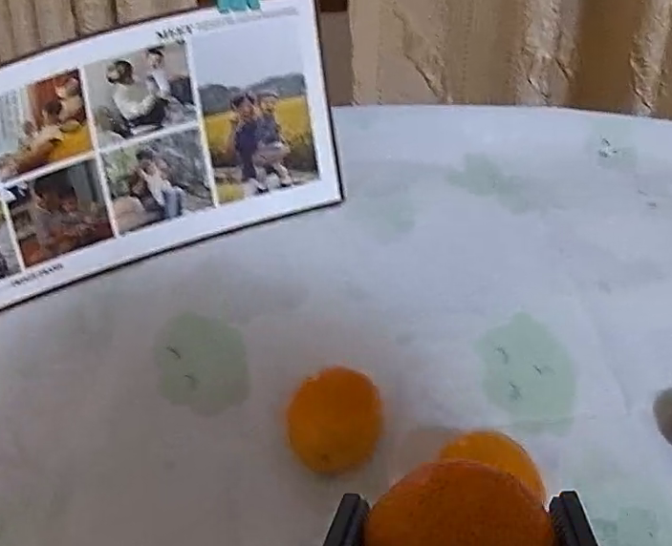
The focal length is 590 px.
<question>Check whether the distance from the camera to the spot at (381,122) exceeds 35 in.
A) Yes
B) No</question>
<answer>B</answer>
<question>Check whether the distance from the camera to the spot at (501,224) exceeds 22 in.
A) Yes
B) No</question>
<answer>B</answer>
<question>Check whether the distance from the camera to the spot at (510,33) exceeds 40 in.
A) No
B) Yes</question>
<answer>A</answer>
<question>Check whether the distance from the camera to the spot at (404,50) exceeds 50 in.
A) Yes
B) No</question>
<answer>B</answer>
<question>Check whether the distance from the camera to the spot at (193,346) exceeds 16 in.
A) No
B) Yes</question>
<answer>A</answer>
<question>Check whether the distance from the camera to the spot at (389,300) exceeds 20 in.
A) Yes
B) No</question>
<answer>B</answer>
